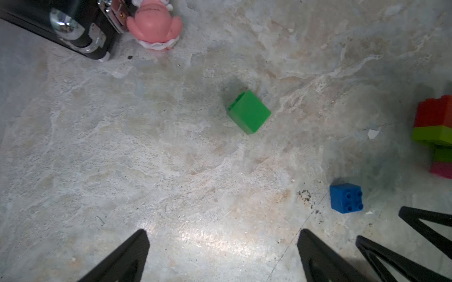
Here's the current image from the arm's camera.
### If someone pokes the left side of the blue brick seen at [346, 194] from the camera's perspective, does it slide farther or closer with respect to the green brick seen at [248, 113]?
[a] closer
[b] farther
b

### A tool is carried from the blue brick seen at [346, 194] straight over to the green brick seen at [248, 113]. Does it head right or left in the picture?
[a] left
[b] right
a

